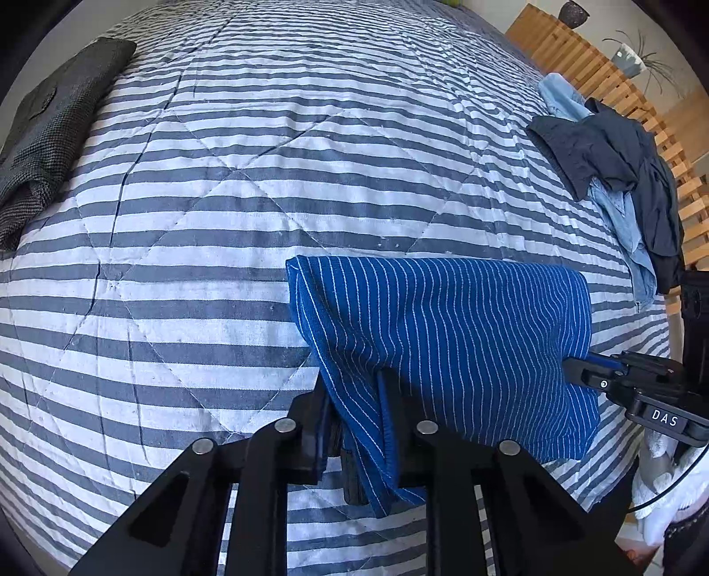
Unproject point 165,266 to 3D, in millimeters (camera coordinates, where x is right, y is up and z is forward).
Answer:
(-103, 19, 121)

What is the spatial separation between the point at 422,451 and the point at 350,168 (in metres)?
0.162

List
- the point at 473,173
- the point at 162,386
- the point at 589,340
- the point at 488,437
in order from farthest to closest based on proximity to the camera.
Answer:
the point at 473,173, the point at 589,340, the point at 488,437, the point at 162,386

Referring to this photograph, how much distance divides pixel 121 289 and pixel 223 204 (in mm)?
78

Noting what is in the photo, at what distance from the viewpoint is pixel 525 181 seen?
213 millimetres

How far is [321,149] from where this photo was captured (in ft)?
0.531

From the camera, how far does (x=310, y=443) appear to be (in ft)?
0.240

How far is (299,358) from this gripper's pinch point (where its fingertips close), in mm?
28

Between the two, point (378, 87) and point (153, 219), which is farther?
point (378, 87)

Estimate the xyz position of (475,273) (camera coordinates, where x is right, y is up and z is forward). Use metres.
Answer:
(0.065, 0.016, 0.139)

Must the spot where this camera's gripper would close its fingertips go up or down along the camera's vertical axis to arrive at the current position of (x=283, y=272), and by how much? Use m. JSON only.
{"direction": "up", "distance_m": 0.050}

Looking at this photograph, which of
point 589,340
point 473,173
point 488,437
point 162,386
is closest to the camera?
point 162,386

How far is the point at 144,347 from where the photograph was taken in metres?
0.108

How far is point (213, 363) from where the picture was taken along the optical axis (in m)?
0.117

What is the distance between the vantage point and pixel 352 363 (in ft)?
0.367

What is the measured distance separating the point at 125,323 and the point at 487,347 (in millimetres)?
199

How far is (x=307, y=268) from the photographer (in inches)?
4.63

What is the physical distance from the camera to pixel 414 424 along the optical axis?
8.1 cm

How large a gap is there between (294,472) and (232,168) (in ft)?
0.538

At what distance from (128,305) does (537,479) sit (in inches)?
7.43

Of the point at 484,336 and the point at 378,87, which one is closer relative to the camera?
the point at 484,336

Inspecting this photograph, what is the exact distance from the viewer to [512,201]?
0.197 metres

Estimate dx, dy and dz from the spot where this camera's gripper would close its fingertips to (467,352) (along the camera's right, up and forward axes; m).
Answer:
(0.059, 0.008, 0.003)

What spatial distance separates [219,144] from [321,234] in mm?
100

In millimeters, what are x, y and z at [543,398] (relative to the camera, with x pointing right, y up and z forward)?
(122, -63, 139)

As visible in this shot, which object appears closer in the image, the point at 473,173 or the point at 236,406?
the point at 236,406

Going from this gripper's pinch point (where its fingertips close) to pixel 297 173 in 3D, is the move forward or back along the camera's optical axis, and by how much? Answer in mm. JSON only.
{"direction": "forward", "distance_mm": 22}
